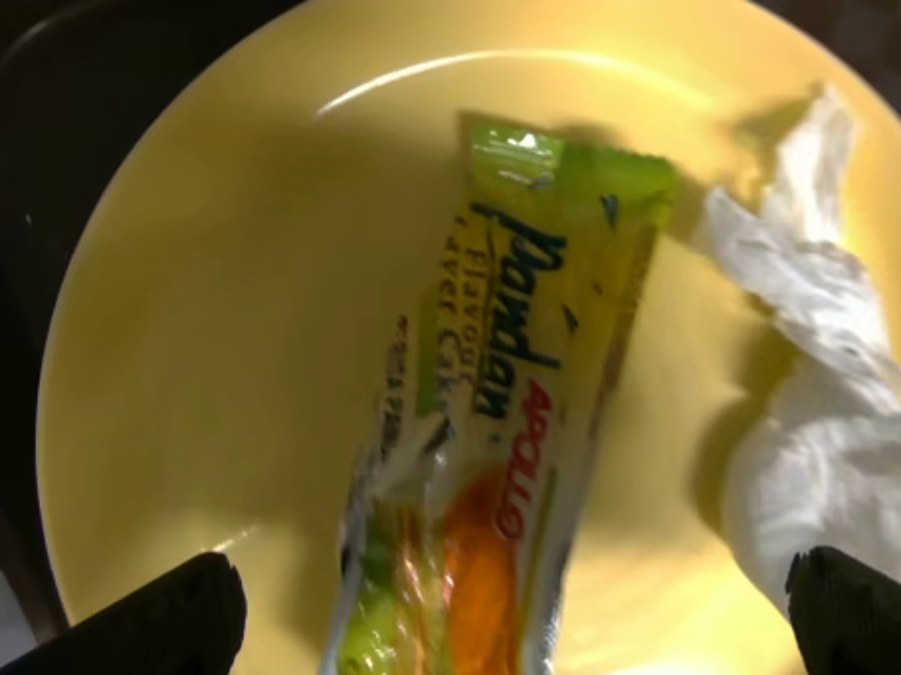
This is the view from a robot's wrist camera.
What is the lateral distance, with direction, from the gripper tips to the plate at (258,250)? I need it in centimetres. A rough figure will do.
Around 5 centimetres left.
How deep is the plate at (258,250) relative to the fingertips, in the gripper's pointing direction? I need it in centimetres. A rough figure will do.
6 centimetres or so.
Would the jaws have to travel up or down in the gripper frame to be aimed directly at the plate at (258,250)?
You'd move up.
